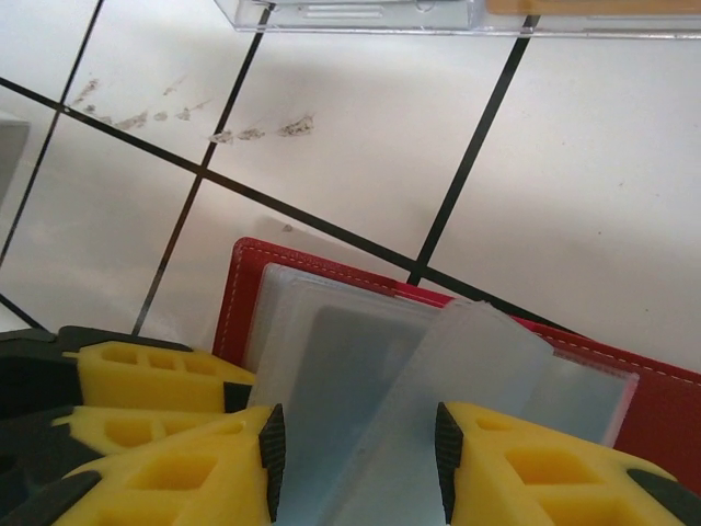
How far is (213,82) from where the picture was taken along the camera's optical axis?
180mm

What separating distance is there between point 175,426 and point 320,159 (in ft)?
0.329

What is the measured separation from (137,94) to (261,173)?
0.080m

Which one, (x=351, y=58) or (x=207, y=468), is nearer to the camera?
(x=207, y=468)

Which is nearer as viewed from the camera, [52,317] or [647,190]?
[647,190]

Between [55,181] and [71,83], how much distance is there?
49 mm

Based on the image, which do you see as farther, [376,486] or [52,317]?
[52,317]

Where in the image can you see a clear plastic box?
[362, 13]

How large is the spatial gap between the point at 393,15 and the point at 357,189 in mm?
62

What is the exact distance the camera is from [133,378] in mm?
119

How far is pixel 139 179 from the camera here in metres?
0.190

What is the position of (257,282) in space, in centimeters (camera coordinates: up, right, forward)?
(-0.5, -3.3, 15.6)

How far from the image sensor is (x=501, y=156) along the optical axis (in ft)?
0.444

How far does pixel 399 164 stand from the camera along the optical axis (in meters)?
0.147

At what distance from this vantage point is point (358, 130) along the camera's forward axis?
0.505 ft

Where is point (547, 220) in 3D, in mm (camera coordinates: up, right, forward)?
(14, 59, 129)

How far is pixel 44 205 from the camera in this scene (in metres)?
0.212

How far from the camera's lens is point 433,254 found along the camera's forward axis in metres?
0.140
